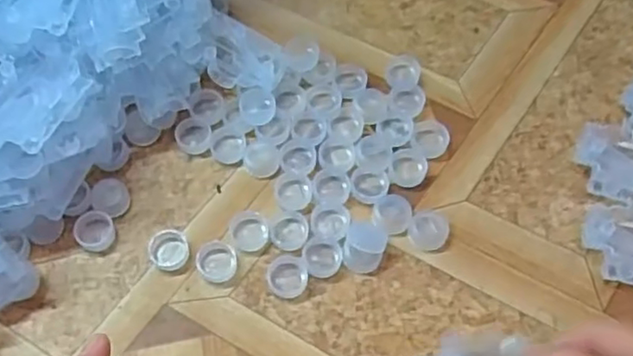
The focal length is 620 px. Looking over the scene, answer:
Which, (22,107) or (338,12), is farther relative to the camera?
(338,12)

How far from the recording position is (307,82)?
0.371 metres

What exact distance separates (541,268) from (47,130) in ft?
0.832

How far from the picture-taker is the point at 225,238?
0.324 metres

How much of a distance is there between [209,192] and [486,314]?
0.156 m

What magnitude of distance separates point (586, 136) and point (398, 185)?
0.340 ft

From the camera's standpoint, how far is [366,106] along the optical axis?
1.195ft

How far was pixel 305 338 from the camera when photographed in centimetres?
30.2

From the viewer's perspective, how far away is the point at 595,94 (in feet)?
1.245

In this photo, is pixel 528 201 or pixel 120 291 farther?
pixel 528 201

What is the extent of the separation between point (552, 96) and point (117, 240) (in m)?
0.259

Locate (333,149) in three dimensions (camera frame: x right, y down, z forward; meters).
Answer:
(0.009, -0.015, 0.350)

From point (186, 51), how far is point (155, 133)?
0.163 feet

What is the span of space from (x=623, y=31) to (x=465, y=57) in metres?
0.100

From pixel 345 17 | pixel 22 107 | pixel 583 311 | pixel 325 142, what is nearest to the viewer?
pixel 22 107

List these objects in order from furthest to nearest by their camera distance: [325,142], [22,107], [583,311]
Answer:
1. [325,142]
2. [583,311]
3. [22,107]

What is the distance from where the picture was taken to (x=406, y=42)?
393 millimetres

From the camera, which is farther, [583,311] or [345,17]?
[345,17]

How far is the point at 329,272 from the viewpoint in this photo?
12.46 inches

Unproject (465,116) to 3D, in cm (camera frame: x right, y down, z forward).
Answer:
(8.4, -3.5, 36.8)

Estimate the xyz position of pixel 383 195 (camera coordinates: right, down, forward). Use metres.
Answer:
(0.035, 0.010, 0.337)

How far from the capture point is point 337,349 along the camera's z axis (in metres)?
0.300

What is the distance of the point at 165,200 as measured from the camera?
334 mm
